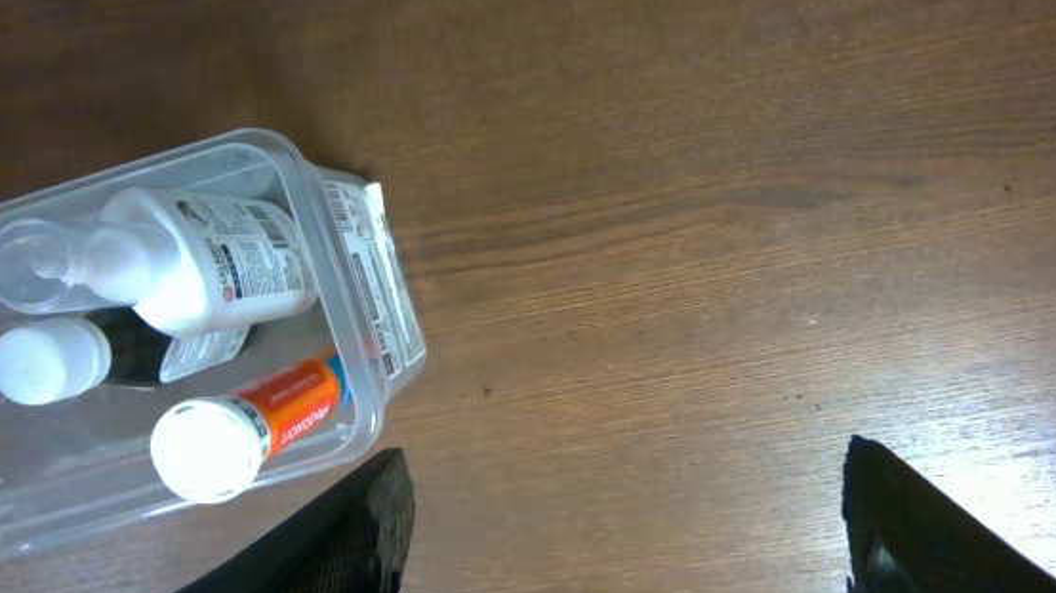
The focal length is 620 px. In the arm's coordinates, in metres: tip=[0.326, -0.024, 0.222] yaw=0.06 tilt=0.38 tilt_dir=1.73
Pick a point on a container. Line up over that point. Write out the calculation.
Container: at (81, 487)
Going straight down, the gripper lands at: (622, 300)
Offset right in the picture ≈ -0.309 m
Offset up in the picture ≈ -0.112 m
Picture right, in the arm's axes = (cos(yaw), sin(yaw)) = (cos(0.06), sin(0.06)) = (0.998, 0.060)
Picture up, in the arm's axes = (-sin(yaw), cos(yaw)) = (-0.060, 0.998)
Move = offset right × picture right + offset up × picture up = -0.309 × (0.998, 0.060) + (-0.112) × (-0.060, 0.998) = (-0.302, -0.130) m
New position = tip + move = (0.326, -0.024) + (-0.302, -0.130) = (0.024, -0.154) m
Distance to move = √((-0.302)² + (-0.130)²) = 0.329 m
Lined up before moving (within 0.02 m)? 0.329 ≥ 0.02, so no
